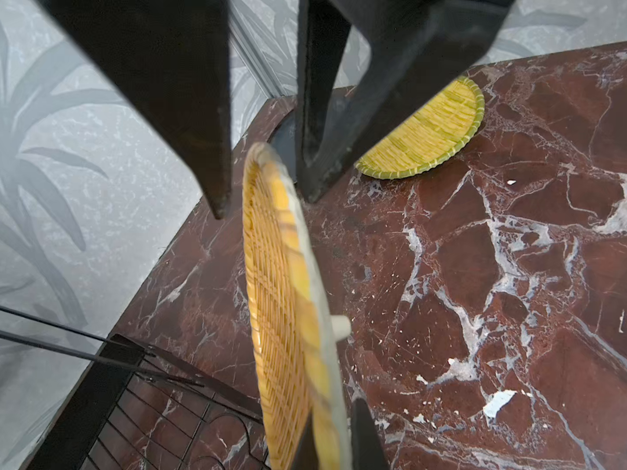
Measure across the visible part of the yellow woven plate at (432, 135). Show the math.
Real size ~ 15.7 cm
Edges: (380, 178), (482, 94)
Size in the image = sqrt((482 - 380)**2 + (178 - 94)**2) = 132 px
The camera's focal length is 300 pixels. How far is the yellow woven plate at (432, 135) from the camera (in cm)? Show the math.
Distance from the camera = focal length * real size / size in the image = 300 * 15.7 / 132 = 35.7 cm
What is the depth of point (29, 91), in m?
0.41
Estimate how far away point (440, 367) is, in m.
0.25
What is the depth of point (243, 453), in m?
0.29
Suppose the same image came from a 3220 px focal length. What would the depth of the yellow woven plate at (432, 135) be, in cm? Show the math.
Distance from the camera = focal length * real size / size in the image = 3220 * 15.7 / 132 = 383.0 cm
